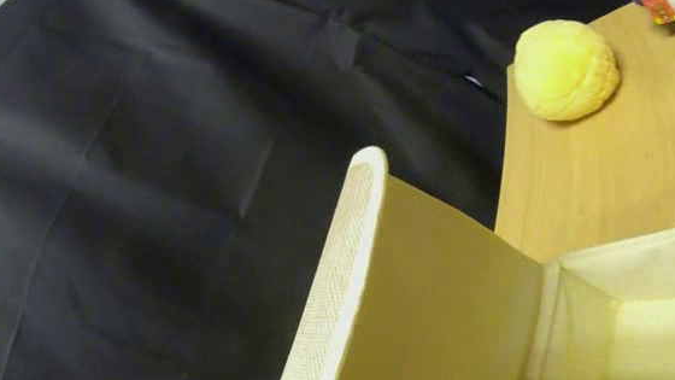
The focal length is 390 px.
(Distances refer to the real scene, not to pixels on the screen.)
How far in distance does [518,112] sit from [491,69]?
15.73 inches

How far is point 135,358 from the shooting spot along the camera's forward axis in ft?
2.102

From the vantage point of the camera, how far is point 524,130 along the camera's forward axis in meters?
0.620

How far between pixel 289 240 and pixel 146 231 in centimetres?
30.5

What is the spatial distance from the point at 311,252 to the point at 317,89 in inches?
17.80

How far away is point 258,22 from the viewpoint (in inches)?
35.29

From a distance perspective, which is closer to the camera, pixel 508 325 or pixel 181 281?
pixel 508 325

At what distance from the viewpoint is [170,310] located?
700 mm

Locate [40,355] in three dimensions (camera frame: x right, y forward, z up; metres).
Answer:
(-0.588, 0.557, -0.365)

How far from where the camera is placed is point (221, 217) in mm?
796

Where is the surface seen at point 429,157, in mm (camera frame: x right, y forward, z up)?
(244, 1023, 101)

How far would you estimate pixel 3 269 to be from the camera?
575mm

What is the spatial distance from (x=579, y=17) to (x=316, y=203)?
77.4 cm

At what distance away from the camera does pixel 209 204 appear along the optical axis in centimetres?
79.3

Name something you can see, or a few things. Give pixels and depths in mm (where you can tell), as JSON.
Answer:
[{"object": "yellow round plush", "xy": [565, 69], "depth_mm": 434}, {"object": "storage box", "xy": [663, 375]}]

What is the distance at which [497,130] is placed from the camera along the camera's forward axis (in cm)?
104.8

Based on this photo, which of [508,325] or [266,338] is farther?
[266,338]

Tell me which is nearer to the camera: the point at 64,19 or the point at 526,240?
the point at 526,240
